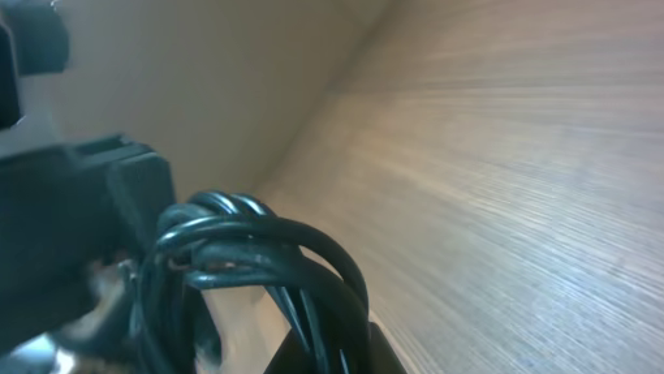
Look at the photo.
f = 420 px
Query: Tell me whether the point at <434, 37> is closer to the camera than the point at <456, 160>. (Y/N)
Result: N
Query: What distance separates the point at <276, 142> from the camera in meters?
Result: 0.906
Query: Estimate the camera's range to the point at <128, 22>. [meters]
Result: 0.772
